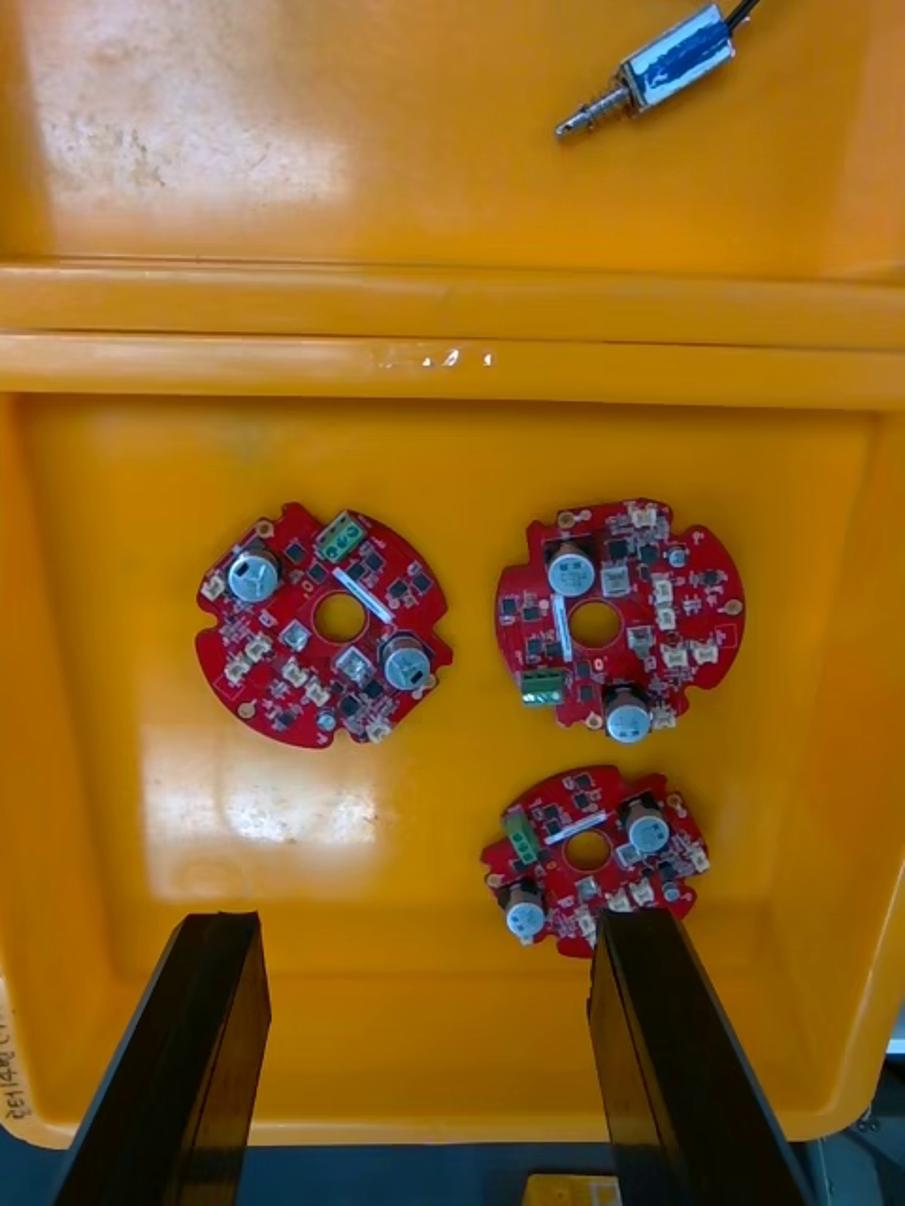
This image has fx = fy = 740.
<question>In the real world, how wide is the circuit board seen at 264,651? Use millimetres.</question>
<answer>About 91mm</answer>
